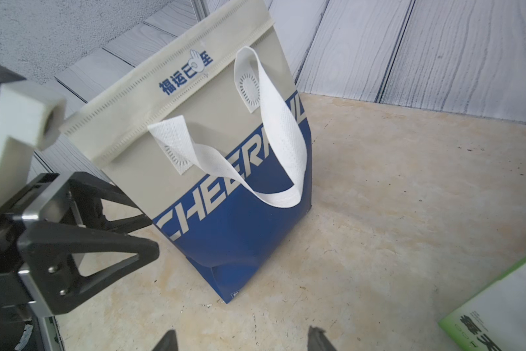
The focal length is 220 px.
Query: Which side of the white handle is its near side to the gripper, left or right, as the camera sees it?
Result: right
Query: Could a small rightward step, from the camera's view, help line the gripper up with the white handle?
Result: no
